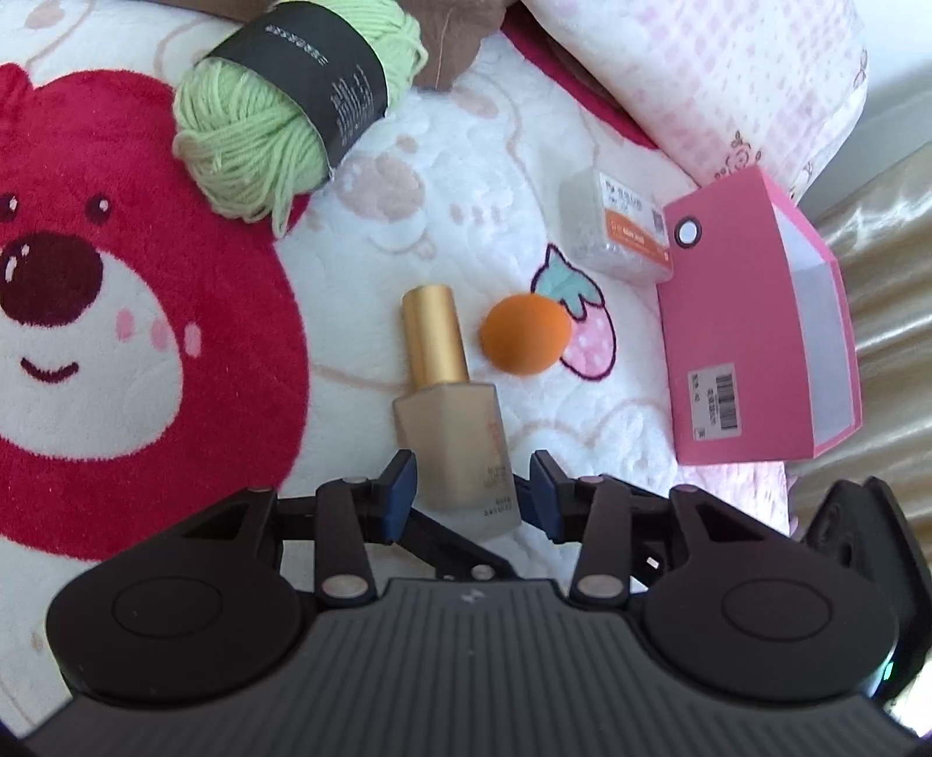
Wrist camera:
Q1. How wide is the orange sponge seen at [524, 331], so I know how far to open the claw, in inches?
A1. About 1.7 in across.

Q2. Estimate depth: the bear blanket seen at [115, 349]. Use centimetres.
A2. The camera is 12.0 cm from the bear blanket seen at [115, 349].

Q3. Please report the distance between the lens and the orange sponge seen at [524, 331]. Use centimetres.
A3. 19.6 cm or so.

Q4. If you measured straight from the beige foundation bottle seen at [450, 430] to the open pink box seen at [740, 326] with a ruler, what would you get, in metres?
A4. It comes to 0.215 m.

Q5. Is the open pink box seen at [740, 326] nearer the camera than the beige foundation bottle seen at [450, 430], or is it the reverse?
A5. The beige foundation bottle is nearer the lens.

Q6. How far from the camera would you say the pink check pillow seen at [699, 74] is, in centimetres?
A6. About 27.0 cm from the camera.

